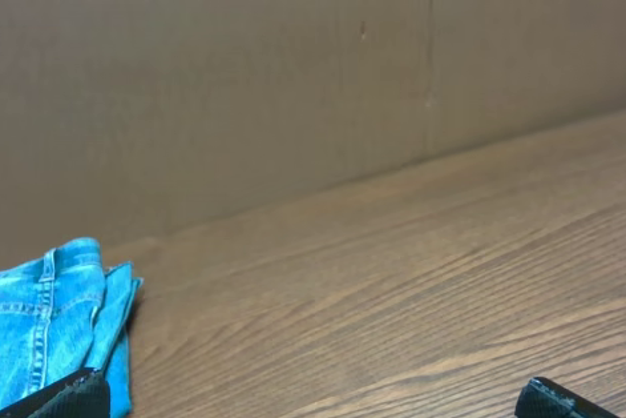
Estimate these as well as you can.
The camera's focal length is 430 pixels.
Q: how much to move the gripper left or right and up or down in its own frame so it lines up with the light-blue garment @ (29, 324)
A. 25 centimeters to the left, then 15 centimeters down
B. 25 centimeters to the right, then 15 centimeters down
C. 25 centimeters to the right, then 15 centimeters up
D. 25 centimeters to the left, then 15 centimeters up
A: A
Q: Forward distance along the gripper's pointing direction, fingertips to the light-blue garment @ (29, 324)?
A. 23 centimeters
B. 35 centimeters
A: A
